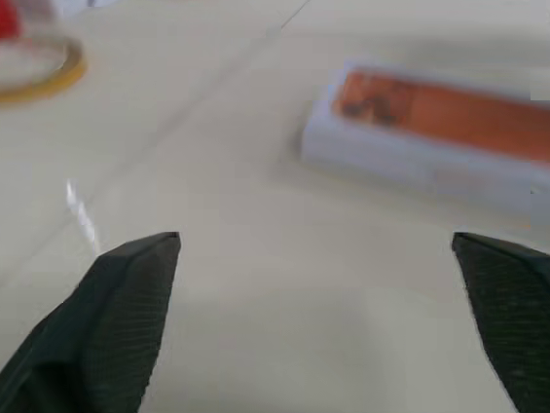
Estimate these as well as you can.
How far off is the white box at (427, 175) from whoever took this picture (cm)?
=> 22.1 cm
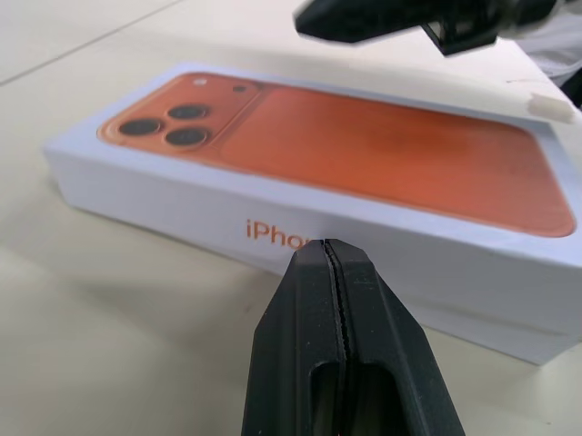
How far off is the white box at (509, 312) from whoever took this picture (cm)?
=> 10.0 cm
